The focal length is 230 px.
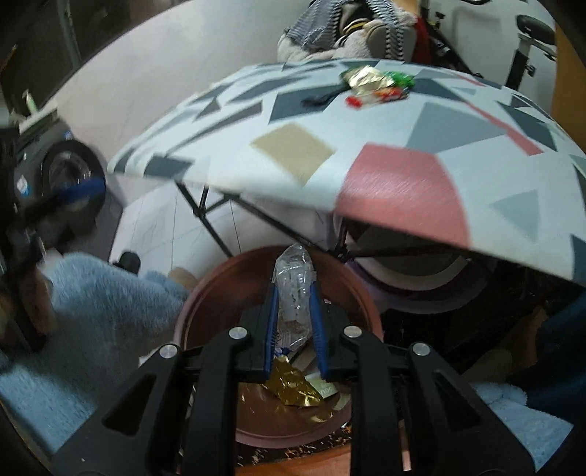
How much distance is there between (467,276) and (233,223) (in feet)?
2.595

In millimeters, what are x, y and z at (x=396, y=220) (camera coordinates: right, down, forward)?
(58, -8, 119)

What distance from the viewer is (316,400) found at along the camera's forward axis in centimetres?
29.9

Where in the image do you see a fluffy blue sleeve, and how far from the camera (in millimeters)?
(110, 300), 245 millimeters

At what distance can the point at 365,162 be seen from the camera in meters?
0.143

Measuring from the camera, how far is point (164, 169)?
0.226 meters

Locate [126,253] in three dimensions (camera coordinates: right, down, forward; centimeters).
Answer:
(-74.5, 8.3, 80.9)

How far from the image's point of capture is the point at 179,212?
3.282 ft

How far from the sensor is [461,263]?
0.352m

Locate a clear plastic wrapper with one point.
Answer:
(293, 282)

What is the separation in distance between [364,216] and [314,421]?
36.2cm

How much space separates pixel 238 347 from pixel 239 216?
83.9 cm

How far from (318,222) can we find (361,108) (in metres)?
0.585

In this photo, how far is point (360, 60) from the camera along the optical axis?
43.6cm

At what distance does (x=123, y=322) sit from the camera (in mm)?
255

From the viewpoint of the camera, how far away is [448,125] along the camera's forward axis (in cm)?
15.8

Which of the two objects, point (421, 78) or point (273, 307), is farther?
point (421, 78)

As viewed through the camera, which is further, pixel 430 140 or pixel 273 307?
pixel 430 140

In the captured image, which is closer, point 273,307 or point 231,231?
point 273,307
